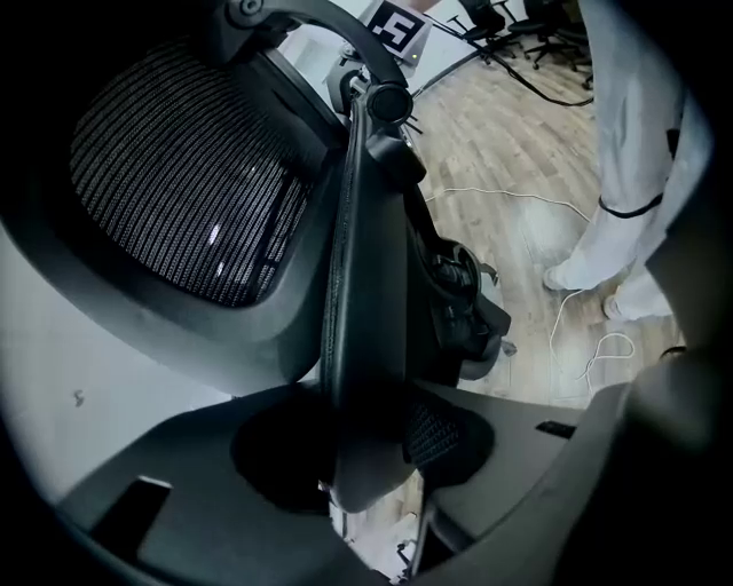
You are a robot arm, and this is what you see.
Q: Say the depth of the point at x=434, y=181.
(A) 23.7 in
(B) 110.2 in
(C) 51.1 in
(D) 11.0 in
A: C
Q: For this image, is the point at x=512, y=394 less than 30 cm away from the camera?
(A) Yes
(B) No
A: B
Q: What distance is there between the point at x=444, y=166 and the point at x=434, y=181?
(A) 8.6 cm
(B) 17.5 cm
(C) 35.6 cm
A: B
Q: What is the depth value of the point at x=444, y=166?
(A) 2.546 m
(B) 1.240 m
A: B
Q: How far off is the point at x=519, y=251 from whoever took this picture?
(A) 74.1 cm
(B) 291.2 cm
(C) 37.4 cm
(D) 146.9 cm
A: A
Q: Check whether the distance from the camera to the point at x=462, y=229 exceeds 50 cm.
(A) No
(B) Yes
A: B
